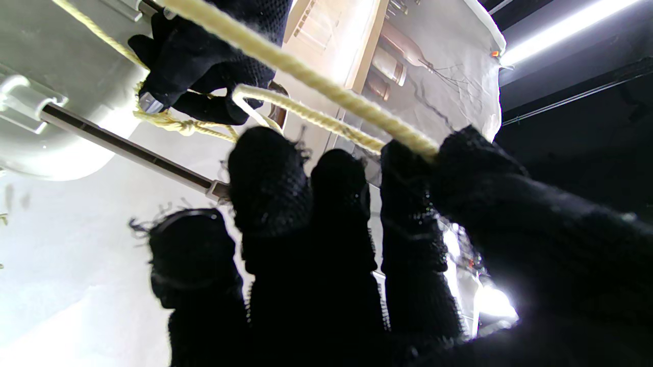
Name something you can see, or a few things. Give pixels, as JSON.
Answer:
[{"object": "cord", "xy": [327, 84]}]

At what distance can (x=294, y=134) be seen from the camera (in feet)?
1.79

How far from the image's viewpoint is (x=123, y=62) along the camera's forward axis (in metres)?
0.21

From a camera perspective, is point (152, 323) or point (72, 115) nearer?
point (72, 115)

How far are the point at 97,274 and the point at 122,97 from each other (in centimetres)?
32.6

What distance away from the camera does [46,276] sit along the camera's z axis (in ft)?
1.23

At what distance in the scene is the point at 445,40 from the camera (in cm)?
83.3

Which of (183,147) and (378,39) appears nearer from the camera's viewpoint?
(183,147)

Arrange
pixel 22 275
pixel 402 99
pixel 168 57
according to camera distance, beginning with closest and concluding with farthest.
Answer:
1. pixel 168 57
2. pixel 22 275
3. pixel 402 99

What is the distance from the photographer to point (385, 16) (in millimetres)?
753

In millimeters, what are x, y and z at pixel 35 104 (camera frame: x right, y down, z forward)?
(-173, -50, 164)

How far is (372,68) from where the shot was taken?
0.70m

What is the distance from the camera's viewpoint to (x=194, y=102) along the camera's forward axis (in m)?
0.21

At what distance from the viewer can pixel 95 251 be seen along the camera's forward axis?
0.41 m

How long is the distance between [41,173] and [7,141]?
0.105 ft

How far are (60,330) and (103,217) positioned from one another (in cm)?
16.0

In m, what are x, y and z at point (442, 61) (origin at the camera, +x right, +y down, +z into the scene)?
(0.343, -0.370, 0.809)

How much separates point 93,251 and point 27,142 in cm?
30.2
